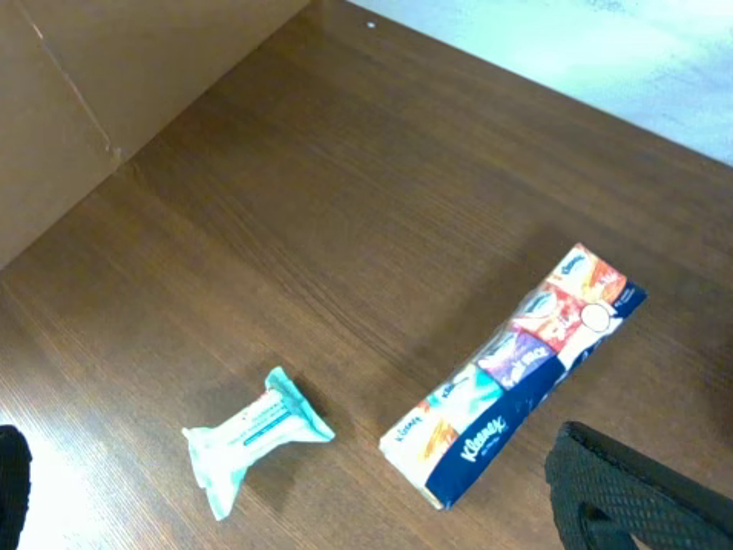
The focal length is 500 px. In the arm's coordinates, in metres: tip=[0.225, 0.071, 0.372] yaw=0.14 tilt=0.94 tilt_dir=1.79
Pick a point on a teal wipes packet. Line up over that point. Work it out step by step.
Teal wipes packet: at (278, 420)
Going straight down, the gripper lands at: (350, 515)
Gap right in the image ~ -0.060 m
Gap up in the image ~ 0.073 m
Image right, in the arm's axes = (cos(yaw), sin(yaw)) = (cos(0.14), sin(0.14)) = (0.990, 0.140)
Image up, in the arm's axes = (-sin(yaw), cos(yaw)) = (-0.140, 0.990)
Move = gap right * image right + gap up * image up = -0.060 * (0.990, 0.140) + 0.073 * (-0.140, 0.990) = (-0.070, 0.064) m
Target = tip + move = (0.225, 0.071) + (-0.070, 0.064) = (0.155, 0.135) m
Distance to move = sqrt((-0.070)**2 + 0.064**2) = 0.095 m
Already lined up (within 0.02 m)? 0.095 >= 0.02, so no
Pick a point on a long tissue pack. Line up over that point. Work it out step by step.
Long tissue pack: at (448, 437)
Going straight down, the gripper lands at: (350, 515)
Gap right in the image ~ 0.082 m
Gap up in the image ~ 0.056 m
Image right, in the arm's axes = (cos(yaw), sin(yaw)) = (cos(0.14), sin(0.14)) = (0.990, 0.140)
Image up, in the arm's axes = (-sin(yaw), cos(yaw)) = (-0.140, 0.990)
Move = gap right * image right + gap up * image up = 0.082 * (0.990, 0.140) + 0.056 * (-0.140, 0.990) = (0.073, 0.067) m
Target = tip + move = (0.225, 0.071) + (0.073, 0.067) = (0.298, 0.138) m
Distance to move = sqrt(0.073**2 + 0.067**2) = 0.099 m
Already lined up (within 0.02 m)? 0.099 >= 0.02, so no
